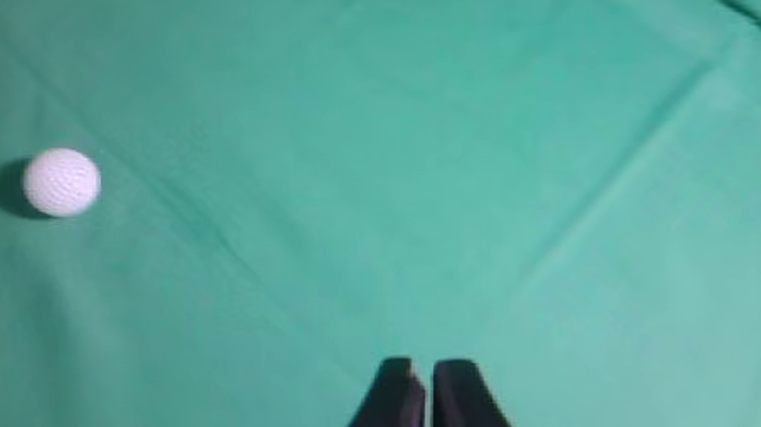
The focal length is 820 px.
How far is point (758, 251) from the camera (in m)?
0.523
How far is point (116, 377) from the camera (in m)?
0.480
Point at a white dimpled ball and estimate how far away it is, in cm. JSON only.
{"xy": [61, 184], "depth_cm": 48.7}
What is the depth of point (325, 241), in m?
0.520
